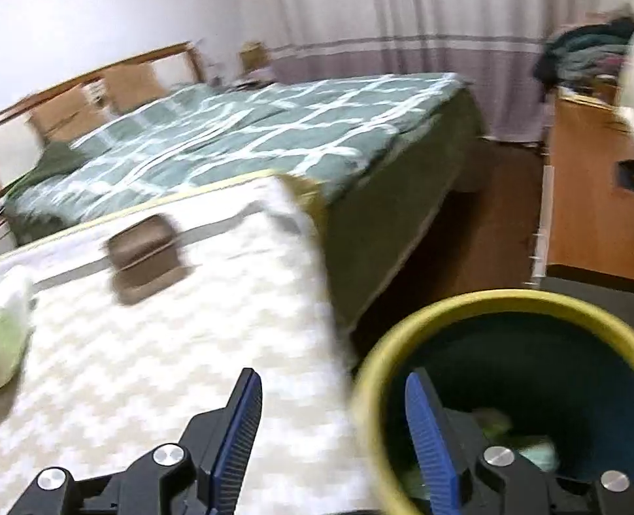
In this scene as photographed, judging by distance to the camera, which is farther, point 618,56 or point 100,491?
point 618,56

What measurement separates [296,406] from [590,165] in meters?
0.971

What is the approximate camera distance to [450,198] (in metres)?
2.069

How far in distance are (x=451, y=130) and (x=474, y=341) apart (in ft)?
4.873

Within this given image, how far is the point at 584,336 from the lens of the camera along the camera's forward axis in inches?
10.76

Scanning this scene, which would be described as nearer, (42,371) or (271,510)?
(271,510)

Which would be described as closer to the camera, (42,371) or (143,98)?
(42,371)

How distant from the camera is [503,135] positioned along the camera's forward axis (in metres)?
2.568

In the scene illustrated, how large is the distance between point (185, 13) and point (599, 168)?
316.3 centimetres

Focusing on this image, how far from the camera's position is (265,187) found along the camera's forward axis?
1.349ft

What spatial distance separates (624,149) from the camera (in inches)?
34.60

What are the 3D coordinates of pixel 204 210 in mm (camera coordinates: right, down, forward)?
(-115, -49, 399)

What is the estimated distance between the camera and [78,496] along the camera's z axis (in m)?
0.061

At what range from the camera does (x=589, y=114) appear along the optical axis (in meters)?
1.197

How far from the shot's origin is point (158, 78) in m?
2.564

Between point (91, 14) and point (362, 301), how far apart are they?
2.689 m

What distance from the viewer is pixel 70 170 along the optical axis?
167.8 centimetres

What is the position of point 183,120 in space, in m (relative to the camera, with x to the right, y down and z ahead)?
(-0.716, -0.737, 1.986)

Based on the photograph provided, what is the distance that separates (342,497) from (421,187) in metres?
1.254

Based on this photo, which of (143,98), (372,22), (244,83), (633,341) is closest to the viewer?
(633,341)

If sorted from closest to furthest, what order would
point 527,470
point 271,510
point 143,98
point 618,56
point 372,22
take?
point 527,470 < point 271,510 < point 618,56 < point 143,98 < point 372,22

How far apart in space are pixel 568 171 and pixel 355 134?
59.8 centimetres

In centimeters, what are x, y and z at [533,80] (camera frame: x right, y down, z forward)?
(144.5, -122.5, 225.4)
